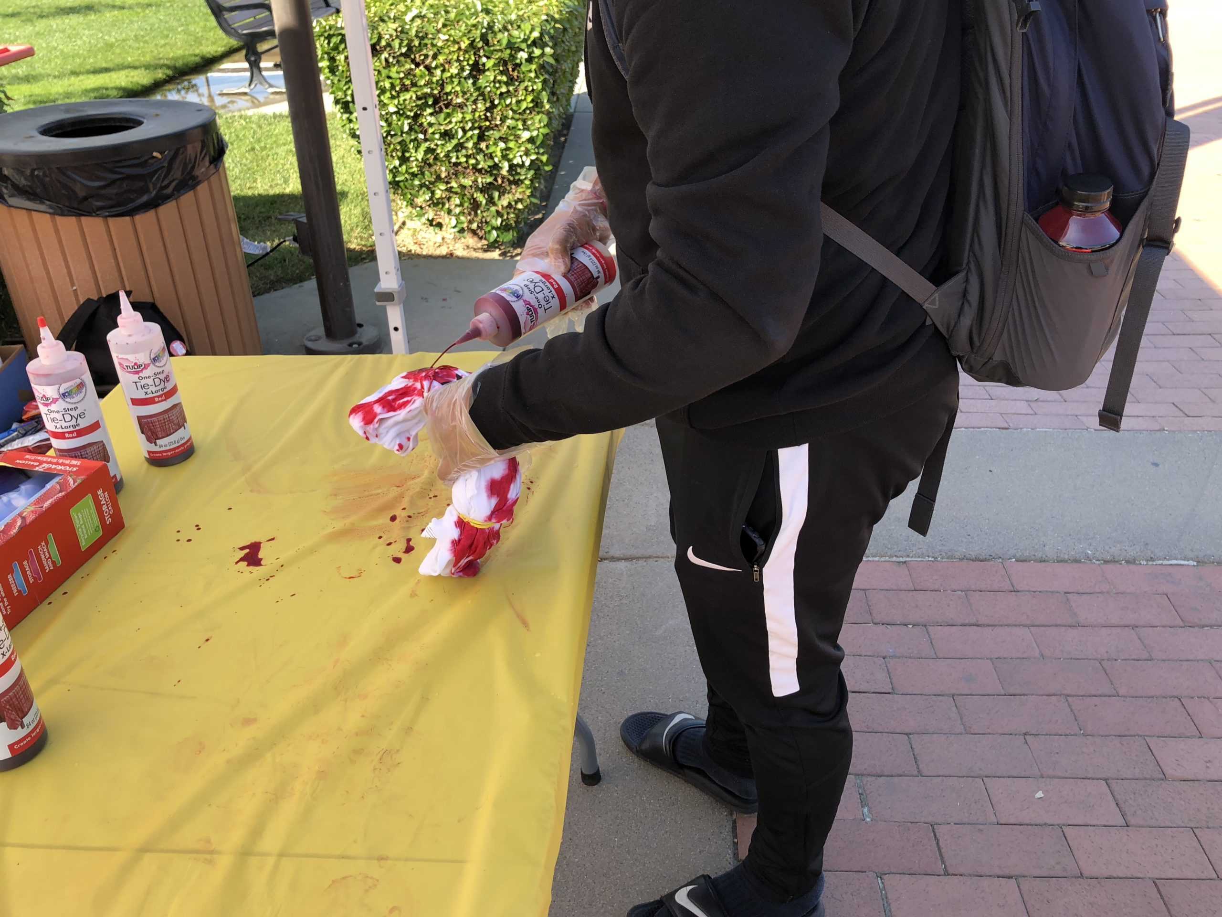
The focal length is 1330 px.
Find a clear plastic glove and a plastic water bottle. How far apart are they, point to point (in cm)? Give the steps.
Clear plastic glove: at (459, 429), depth ≈ 154.6 cm
Plastic water bottle: at (1083, 215), depth ≈ 144.1 cm
Difference across the image ≈ 72.5 cm
Depth difference = 154.6 - 144.1 = 10.5 cm
Total distance = √(difference across the image² + depth difference²) = √(72.5² + 10.5²) = 73.3 cm
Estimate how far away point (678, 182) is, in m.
1.259
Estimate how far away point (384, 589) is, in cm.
162.8
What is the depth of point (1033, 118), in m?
1.437
